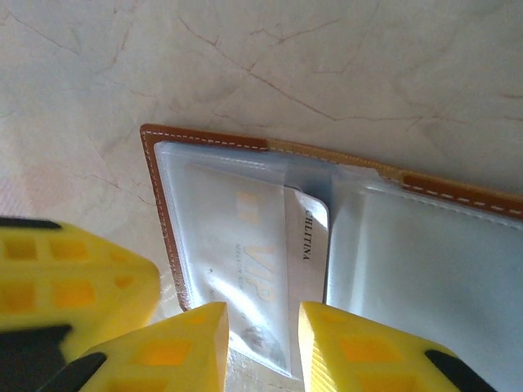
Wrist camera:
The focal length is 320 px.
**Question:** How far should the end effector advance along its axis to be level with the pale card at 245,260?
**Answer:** 0.027 meters.

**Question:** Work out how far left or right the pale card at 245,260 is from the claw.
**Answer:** 0.006 meters left.

